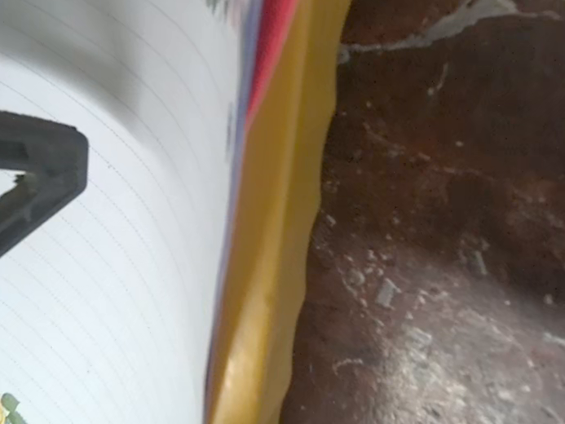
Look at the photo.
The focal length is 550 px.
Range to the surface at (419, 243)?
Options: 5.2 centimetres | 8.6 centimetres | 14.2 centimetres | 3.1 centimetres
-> 14.2 centimetres
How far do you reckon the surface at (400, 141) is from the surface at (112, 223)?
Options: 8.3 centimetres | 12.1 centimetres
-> 8.3 centimetres
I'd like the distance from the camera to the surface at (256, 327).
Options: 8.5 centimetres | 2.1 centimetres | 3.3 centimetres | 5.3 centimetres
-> 8.5 centimetres
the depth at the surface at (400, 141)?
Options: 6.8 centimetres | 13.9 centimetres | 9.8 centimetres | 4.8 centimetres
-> 13.9 centimetres
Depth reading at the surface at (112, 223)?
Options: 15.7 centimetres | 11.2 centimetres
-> 15.7 centimetres
